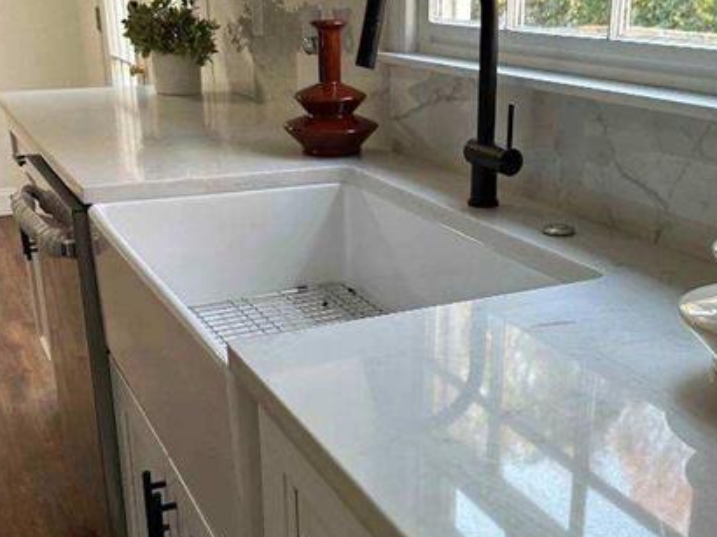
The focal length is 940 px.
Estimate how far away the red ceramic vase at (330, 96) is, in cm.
195.9
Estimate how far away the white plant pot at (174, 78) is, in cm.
294.7
